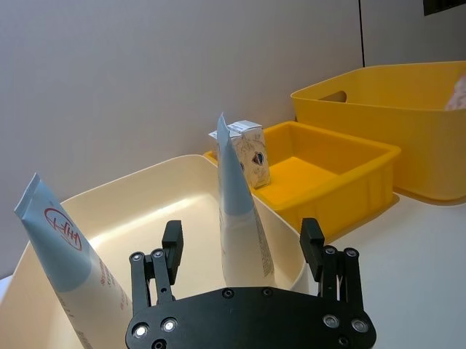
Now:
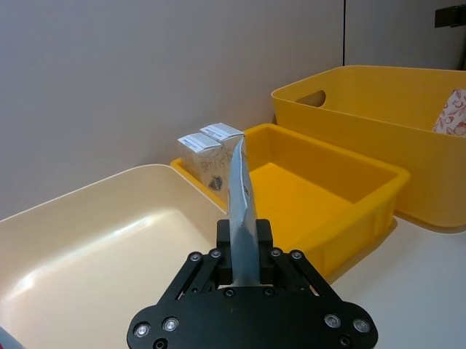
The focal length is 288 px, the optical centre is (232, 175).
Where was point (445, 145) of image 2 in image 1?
[426, 120]
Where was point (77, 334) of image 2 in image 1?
[126, 277]
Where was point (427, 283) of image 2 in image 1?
[415, 243]
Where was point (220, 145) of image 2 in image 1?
[240, 135]
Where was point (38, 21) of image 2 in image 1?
[106, 48]
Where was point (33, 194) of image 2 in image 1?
[98, 176]
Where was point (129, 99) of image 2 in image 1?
[170, 103]
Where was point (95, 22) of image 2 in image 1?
[145, 45]
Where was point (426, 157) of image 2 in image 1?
[413, 133]
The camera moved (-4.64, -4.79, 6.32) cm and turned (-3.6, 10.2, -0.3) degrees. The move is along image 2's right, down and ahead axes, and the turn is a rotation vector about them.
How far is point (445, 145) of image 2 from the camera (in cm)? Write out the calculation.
In image 1: (426, 120)
Lens distortion: small
With the camera's turn undone = (426, 120) rotated by (3.6, -10.2, 0.3) degrees = (361, 108)
Shift in x = 361 - 445 = -84 px
Pixels from centre = 361 - 232 = 129 px
Depth = (focal length · move right - pixels from centre · move ahead) / shift = (288 · (-4.64) - 129 · 6.32) / (-84) = (-1336.32 - 815.28) / (-84) = -2151.6 / (-84) = 25.6 cm
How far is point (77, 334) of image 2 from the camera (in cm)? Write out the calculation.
In image 1: (126, 277)
Lens distortion: small
With the camera's turn undone = (126, 277) rotated by (3.6, -10.2, 0.3) degrees = (65, 264)
Shift in y = 264 - 334 = -70 px
Pixels from centre = 264 - 175 = 89 px
Depth = (focal length · move down - pixels from centre · move ahead) / shift = (288 · (-4.79) - 89 · 6.32) / (-70) = (-1379.52 - 562.48) / (-70) = -1942 / (-70) = 27.7 cm
